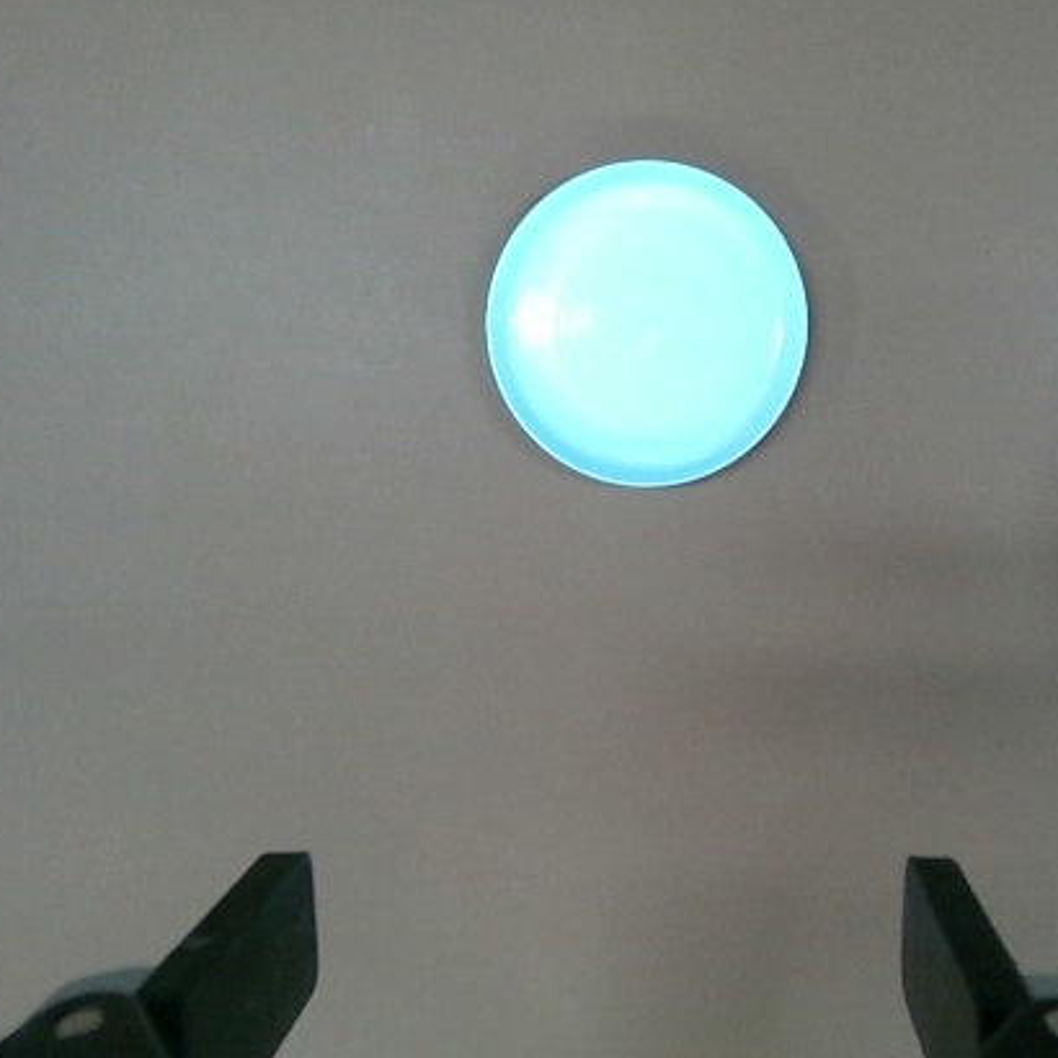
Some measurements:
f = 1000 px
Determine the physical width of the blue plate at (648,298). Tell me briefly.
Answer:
Somewhere near 18.5 centimeters.
